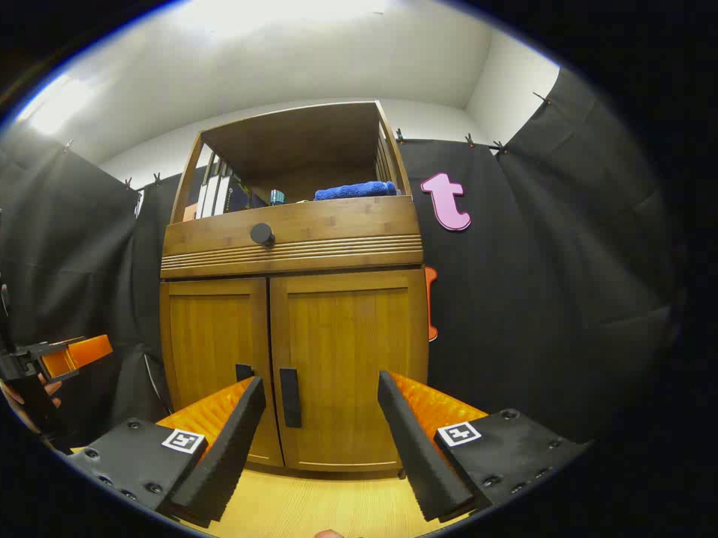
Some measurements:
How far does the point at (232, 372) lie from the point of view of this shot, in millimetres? Its depth is about 344 millimetres.
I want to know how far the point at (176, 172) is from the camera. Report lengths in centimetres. Its depth is about 124.3 centimetres.
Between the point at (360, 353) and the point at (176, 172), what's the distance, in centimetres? ~186.9 centimetres
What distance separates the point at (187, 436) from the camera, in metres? The camera is 0.053 metres from the point at (187, 436).
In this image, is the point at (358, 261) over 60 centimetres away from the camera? No.
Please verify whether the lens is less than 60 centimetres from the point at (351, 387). Yes.
